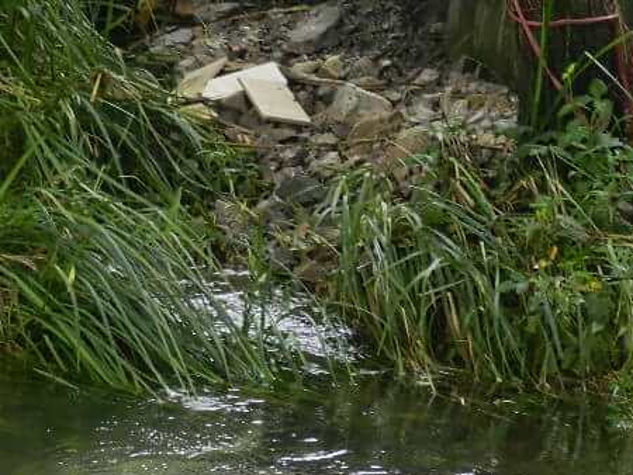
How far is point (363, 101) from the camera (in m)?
19.516
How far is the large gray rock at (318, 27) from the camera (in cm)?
2200.0
